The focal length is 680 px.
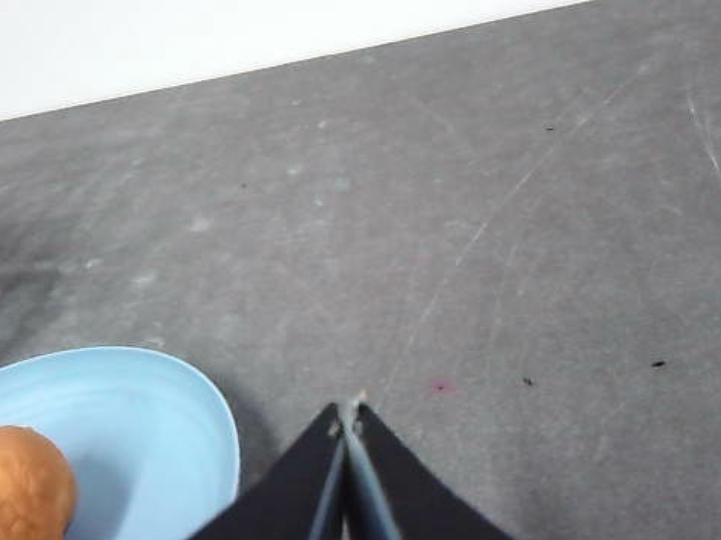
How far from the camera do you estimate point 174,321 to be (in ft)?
1.25

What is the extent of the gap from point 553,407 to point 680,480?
5.3cm

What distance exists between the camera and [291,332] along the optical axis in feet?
1.16

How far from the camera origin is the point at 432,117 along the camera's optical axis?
0.55 metres

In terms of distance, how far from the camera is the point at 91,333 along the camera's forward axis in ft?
1.27

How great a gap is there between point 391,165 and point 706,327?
250 millimetres

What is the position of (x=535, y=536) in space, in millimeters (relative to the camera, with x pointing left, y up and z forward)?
(-59, -91, 232)

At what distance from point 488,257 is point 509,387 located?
0.10m

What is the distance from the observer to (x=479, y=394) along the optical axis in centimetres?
29.0

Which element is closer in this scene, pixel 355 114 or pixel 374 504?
pixel 374 504

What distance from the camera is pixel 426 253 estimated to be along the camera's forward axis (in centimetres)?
38.6

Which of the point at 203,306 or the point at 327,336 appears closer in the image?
the point at 327,336

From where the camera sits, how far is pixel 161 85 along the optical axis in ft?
2.50

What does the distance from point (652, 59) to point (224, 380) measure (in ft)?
1.39

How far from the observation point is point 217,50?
0.74 metres

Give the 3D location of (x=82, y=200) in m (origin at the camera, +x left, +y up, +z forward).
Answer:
(0.224, 0.056, 0.548)

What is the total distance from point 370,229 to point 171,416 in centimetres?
17.3

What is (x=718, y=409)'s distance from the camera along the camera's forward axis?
26.1 cm

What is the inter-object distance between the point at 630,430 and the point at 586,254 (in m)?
0.12

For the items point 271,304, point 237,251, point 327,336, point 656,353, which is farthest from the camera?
point 237,251

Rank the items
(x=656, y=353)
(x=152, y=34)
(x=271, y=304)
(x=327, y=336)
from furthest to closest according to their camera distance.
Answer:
(x=152, y=34) → (x=271, y=304) → (x=327, y=336) → (x=656, y=353)

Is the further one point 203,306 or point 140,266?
point 140,266

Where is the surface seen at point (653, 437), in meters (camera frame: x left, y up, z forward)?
(-0.109, -0.063, 0.256)
